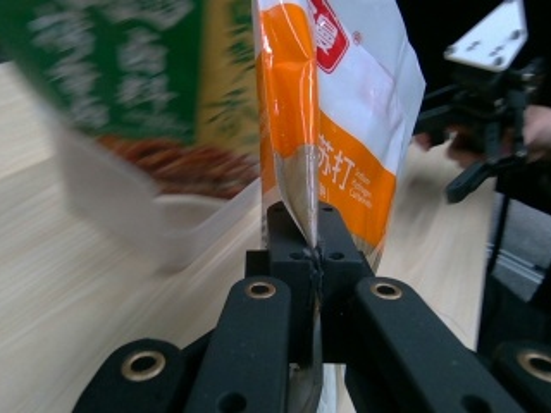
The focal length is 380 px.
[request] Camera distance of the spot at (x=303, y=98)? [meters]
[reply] About 0.092 meters.
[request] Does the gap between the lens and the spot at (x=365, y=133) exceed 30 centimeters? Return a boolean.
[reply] false
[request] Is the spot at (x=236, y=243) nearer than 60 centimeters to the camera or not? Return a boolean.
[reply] true
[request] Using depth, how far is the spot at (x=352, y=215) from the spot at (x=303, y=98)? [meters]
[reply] Approximately 0.069 meters.
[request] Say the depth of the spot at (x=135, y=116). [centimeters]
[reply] About 21.8 centimeters.
